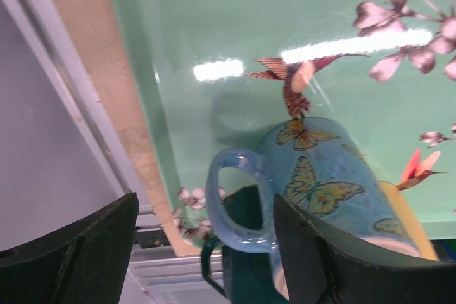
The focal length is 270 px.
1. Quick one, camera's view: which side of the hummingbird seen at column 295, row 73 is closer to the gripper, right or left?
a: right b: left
b: left
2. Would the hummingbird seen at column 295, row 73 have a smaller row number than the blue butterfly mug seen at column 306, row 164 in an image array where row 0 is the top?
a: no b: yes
b: yes
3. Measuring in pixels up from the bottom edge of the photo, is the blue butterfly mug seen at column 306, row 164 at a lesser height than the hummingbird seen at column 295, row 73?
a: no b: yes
b: yes
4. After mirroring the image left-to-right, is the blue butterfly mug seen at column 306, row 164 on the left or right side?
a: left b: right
a: left
